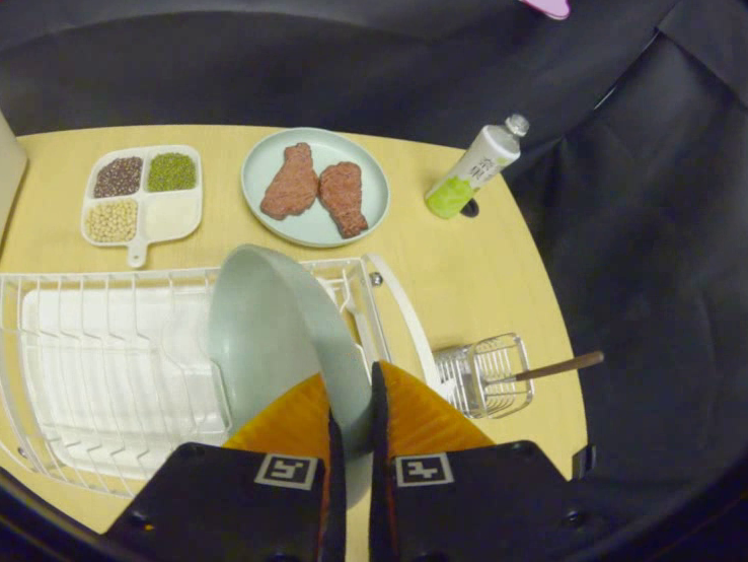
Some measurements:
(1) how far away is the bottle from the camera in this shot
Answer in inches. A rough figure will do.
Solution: 15
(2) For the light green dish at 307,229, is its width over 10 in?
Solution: nope
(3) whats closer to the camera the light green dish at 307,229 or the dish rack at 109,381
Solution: dish rack
